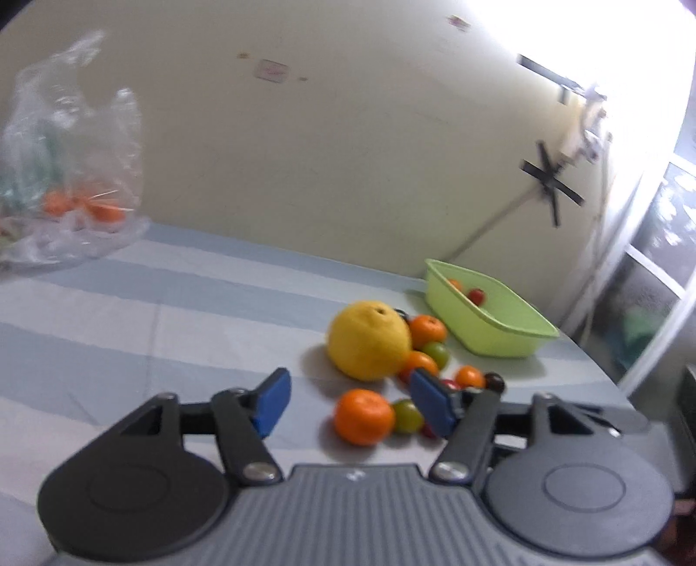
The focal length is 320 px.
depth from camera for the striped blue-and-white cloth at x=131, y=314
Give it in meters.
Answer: It's about 0.207 m away.
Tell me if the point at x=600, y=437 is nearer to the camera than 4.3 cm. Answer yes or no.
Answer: No
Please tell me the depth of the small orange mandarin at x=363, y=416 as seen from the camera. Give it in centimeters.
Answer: 19.1 cm.
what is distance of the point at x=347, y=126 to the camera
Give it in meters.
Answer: 0.359 m.
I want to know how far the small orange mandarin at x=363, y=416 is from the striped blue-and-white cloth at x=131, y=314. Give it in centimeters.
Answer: The distance is about 18.9 cm.
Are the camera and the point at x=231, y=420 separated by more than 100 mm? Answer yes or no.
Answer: No
